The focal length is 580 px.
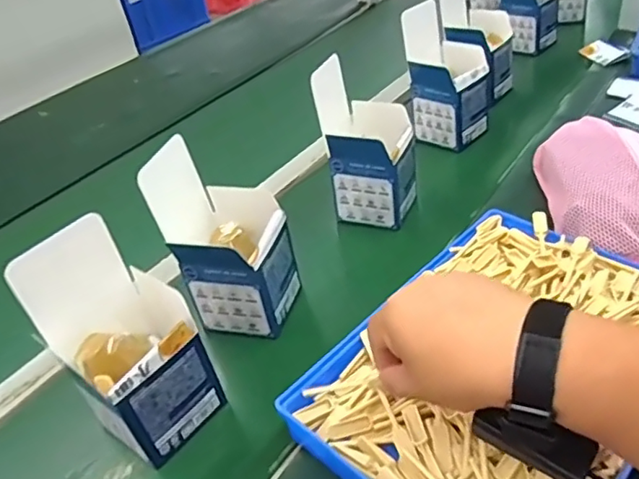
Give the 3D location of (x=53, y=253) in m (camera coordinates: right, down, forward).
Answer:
(-0.197, 0.011, 0.447)

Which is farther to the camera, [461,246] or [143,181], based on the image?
[461,246]

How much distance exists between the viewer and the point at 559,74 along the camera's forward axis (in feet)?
3.421

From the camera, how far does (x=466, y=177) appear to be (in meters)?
0.882

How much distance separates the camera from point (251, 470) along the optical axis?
569 mm

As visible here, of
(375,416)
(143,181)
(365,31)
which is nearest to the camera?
(375,416)

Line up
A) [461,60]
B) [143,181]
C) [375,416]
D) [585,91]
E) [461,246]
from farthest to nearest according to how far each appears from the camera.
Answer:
[585,91], [461,60], [461,246], [143,181], [375,416]

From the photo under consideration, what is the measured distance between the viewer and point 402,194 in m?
0.677

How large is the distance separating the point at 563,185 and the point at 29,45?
2087 mm

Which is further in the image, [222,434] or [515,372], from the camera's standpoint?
[222,434]

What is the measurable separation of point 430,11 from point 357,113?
0.229 meters

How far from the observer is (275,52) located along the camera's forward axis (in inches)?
45.18

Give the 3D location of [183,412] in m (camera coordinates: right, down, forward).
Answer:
(-0.112, 0.144, 0.486)

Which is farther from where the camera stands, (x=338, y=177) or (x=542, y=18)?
(x=542, y=18)

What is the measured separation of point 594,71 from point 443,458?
77.4 cm

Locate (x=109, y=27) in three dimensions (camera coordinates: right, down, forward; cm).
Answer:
(-81.7, -83.1, 232.9)

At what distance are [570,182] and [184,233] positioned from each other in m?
0.415

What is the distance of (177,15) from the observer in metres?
2.509

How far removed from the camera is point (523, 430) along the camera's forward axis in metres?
0.324

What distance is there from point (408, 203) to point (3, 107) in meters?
1.902

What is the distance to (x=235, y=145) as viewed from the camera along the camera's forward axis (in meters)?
1.523

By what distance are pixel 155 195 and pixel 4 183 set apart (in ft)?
1.721

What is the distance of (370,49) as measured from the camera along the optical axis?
1403 mm
